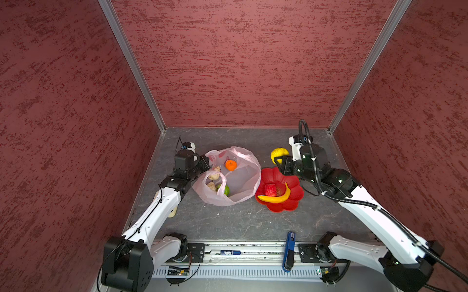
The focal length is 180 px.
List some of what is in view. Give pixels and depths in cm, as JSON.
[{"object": "blue black handheld device", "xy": [290, 250], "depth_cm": 73.4}]
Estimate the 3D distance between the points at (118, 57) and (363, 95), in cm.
126.3
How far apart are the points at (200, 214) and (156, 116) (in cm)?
71.6
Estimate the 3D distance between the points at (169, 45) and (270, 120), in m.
0.731
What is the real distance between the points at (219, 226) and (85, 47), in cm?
89.3
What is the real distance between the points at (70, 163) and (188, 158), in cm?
38.0
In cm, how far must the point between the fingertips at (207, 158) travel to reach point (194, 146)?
10.3
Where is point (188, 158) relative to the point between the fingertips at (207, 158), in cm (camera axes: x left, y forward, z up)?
3.1, -21.5, 1.5
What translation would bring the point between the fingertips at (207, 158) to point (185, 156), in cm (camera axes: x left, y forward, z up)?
3.9, -22.3, 2.5
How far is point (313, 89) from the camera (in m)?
1.035
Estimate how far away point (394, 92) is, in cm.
77.8
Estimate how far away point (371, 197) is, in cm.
45.4
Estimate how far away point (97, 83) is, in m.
0.696
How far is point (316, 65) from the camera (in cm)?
92.4
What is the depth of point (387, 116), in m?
0.811
